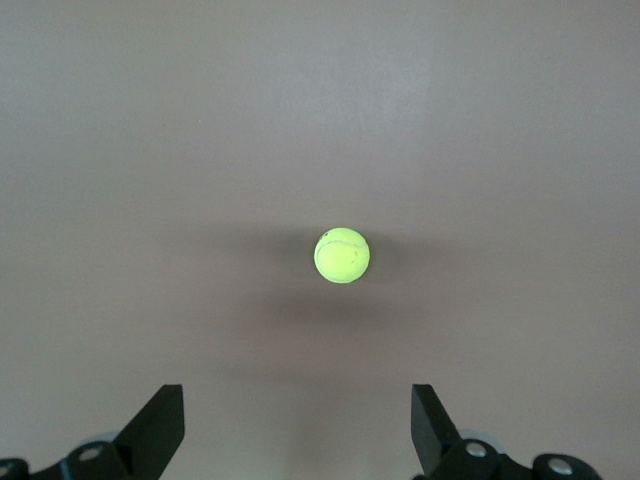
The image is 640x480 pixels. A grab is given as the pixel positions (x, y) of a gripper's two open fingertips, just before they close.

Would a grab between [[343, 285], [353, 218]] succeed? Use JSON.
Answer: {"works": true}

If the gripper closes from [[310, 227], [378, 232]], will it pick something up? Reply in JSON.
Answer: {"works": false, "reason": "slips"}

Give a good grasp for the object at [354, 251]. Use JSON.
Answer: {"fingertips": [[308, 248], [377, 255]]}

